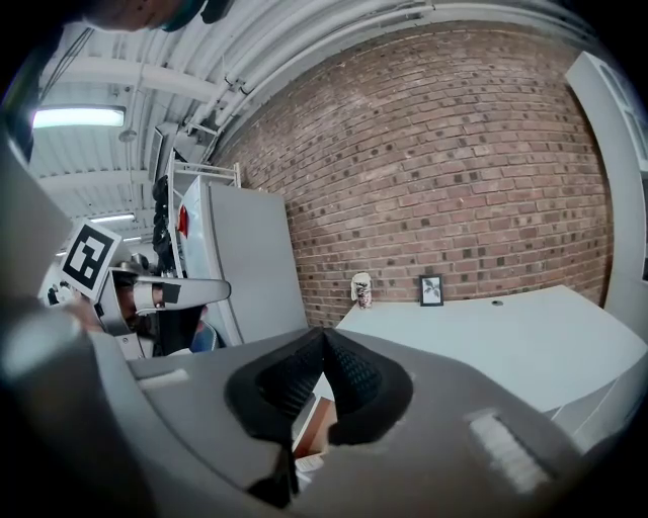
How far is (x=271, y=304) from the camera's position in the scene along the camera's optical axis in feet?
2.682

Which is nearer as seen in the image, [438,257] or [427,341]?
[427,341]

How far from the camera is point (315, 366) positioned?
94 millimetres

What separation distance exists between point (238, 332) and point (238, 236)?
0.456m

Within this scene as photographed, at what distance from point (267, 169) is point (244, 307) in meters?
1.032

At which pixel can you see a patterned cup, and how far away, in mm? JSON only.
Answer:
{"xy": [360, 289], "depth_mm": 752}

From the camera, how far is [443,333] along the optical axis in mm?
438

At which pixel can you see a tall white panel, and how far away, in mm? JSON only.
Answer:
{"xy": [249, 252], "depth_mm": 726}

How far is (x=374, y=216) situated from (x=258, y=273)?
26.59 inches

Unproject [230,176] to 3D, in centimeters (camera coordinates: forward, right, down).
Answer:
(115.0, -83.2, -72.2)

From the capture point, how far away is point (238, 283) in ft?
2.155

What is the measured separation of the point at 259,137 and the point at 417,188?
1.316 m

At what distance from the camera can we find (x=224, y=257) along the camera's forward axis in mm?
608

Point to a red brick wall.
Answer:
[456, 153]

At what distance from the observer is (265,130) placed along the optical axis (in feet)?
3.370

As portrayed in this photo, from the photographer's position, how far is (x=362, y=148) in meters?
0.710

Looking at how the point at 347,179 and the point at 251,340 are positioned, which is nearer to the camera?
the point at 251,340

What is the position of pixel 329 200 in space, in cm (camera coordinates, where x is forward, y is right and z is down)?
(87.4, 3.4, -33.6)

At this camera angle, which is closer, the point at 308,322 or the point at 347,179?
the point at 347,179

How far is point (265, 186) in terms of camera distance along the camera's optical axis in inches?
44.41
